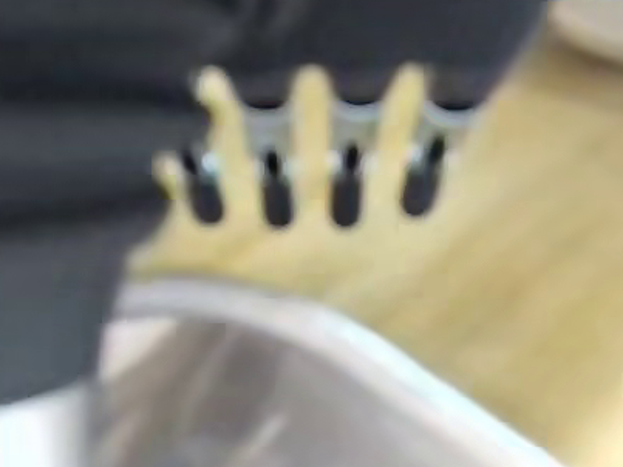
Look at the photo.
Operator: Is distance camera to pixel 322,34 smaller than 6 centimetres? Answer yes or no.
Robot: No
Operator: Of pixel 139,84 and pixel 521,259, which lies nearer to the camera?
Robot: It's pixel 139,84.
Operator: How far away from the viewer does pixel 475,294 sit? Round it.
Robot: It's about 16 centimetres away.
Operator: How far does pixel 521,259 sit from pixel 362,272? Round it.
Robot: ~5 centimetres
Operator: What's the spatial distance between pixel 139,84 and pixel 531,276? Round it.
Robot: Approximately 13 centimetres.
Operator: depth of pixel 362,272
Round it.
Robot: Roughly 18 centimetres from the viewpoint.
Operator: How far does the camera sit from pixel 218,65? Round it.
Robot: 8 centimetres from the camera.
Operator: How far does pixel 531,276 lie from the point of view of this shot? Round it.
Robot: Close to 15 centimetres.
